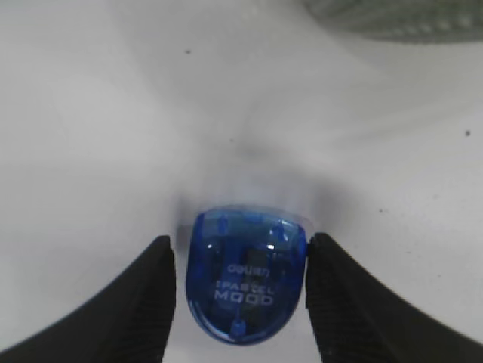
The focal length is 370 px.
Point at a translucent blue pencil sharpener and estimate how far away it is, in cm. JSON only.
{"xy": [247, 253], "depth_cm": 11.5}
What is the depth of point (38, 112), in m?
0.12
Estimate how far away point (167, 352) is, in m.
0.14
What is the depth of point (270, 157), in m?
0.13
